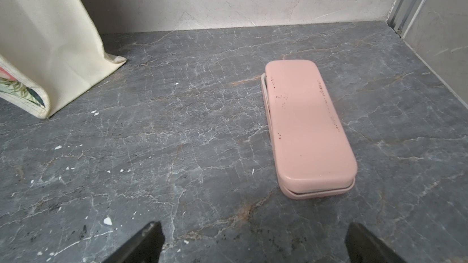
Prompt: How wide does the hand have to open to take the closed pink oblong case @ (306, 126)?
Response: 7.2 cm

Prompt: Quick check: how far is the closed pink oblong case @ (306, 126) from the bag @ (39, 40)?
Response: 34.1 cm

Prompt: Which one is more distant from the lens: the bag @ (39, 40) or the closed pink oblong case @ (306, 126)?
Response: the bag

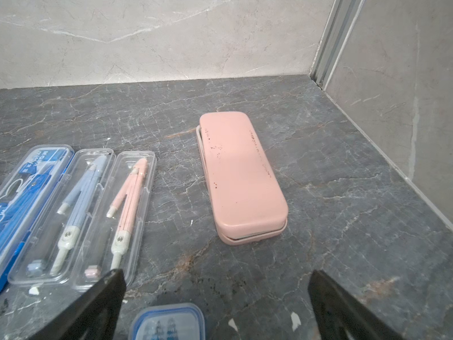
Prompt: How wide does the hand have to open to take the closed pink case @ (240, 176)?
Response: 7.1 cm

Prompt: Quick check: how far is the closed pink case @ (240, 176) from the pink compass @ (125, 211)?
Response: 12.2 cm

